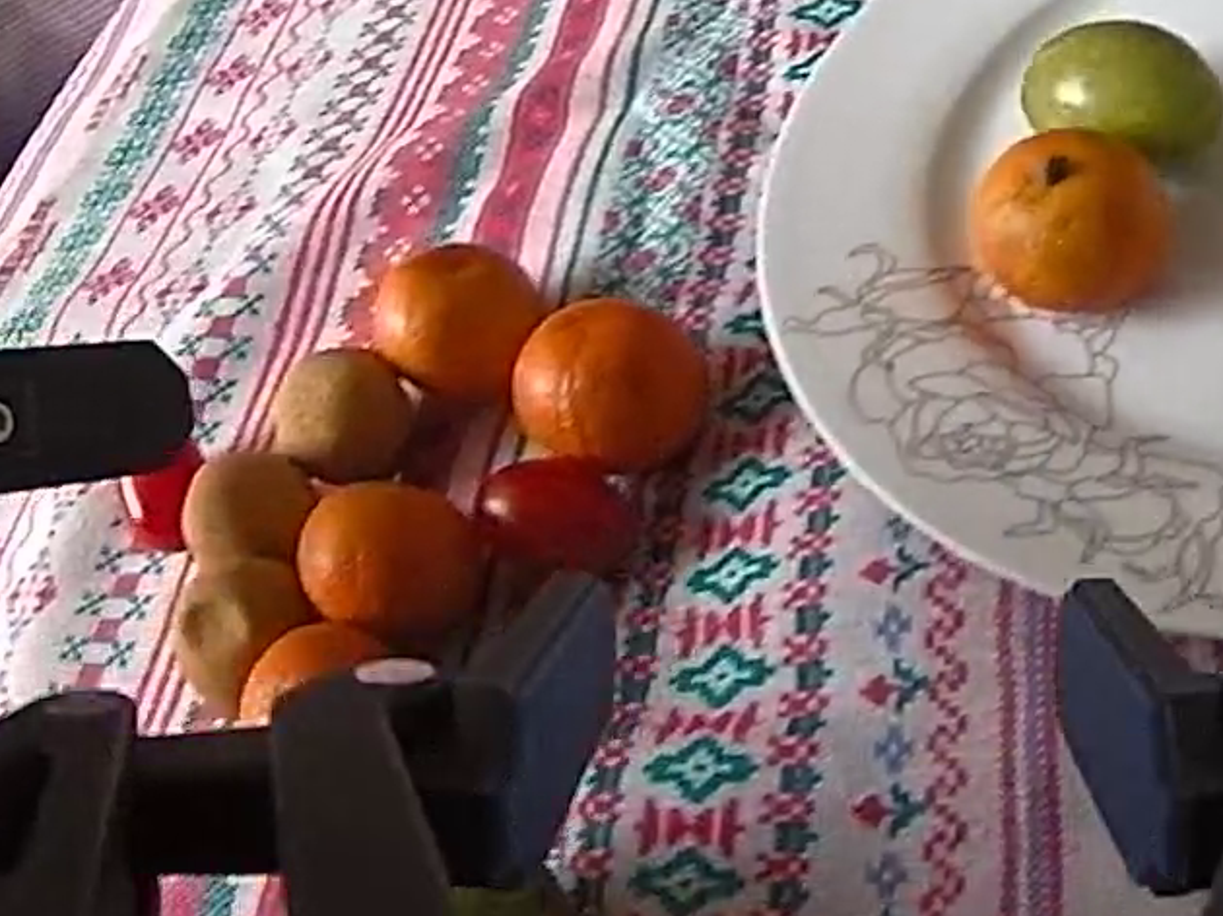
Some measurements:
**Check this for me: is the orange fruit located at (1066, 220) narrower than 3 inches?
A: No
B: Yes**
B

**In the image, is the orange fruit located at (1066, 220) up or down from the green fruit located at (1121, 80)?
A: down
B: up**
A

